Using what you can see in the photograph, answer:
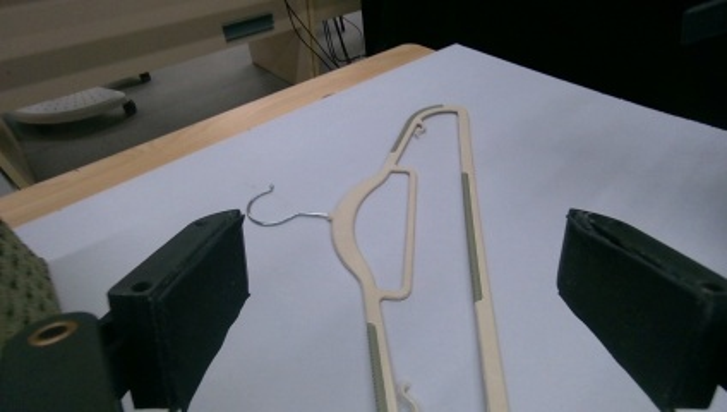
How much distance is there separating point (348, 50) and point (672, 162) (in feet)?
5.970

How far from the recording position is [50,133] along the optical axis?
1.574m

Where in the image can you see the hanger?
[412, 241]

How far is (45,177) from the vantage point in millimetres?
1359

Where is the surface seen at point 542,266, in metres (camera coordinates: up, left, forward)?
(-0.048, -0.140, 0.291)

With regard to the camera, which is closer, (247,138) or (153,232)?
(153,232)

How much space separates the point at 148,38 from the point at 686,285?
1517 mm

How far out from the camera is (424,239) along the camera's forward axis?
12.36 inches

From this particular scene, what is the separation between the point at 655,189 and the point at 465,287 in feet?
0.756

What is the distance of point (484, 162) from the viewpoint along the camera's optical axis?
39.0 cm

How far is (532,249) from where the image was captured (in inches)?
11.96

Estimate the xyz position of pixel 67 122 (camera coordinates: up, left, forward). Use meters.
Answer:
(0.369, 1.312, 1.633)

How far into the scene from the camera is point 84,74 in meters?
1.168

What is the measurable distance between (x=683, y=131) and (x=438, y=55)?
34.0 cm

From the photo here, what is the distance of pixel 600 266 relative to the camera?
8.0 cm

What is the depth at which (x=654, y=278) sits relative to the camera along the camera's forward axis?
2.68 inches

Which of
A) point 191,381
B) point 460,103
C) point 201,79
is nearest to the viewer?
point 191,381

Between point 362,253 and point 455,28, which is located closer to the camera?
point 362,253
